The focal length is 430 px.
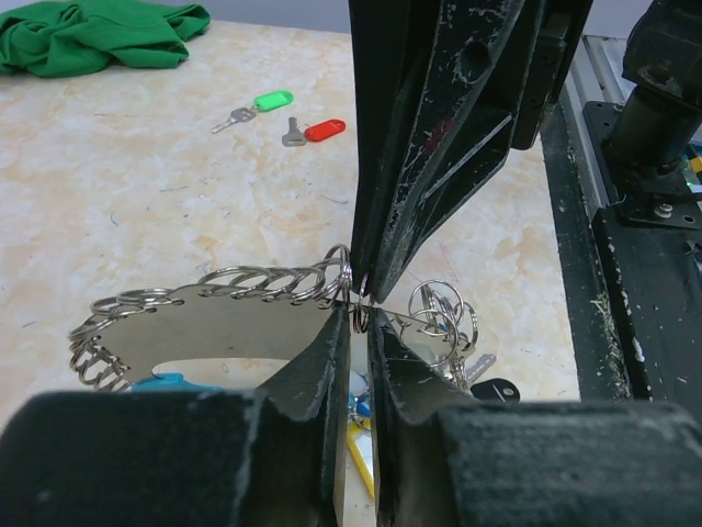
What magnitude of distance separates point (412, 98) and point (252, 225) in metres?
0.250

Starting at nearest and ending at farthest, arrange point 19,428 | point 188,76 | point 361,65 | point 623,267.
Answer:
point 19,428 < point 361,65 < point 623,267 < point 188,76

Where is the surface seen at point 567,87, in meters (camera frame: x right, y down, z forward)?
(0.260, -0.218, 0.523)

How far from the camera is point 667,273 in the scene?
32.4 centimetres

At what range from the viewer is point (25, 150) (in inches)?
16.01

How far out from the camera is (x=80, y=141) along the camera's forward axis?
420 millimetres

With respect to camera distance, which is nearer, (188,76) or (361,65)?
(361,65)

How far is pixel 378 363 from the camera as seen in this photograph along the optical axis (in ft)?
0.320

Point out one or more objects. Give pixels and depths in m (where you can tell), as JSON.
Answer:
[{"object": "red key", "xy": [316, 132], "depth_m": 0.434}, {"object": "keyring", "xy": [237, 288]}, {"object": "green key", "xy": [261, 103], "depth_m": 0.465}]

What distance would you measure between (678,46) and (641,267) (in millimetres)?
166

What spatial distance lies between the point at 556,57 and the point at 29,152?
470 mm

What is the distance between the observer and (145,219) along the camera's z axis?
35.2cm

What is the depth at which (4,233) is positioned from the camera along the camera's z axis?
33.7 centimetres

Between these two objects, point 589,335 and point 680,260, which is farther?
point 680,260

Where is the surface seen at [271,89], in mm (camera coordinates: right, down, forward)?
(-99, -203, 497)

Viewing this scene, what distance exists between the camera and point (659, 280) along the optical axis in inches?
12.62

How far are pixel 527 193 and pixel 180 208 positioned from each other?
305 millimetres

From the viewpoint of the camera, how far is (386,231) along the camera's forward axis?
133 millimetres
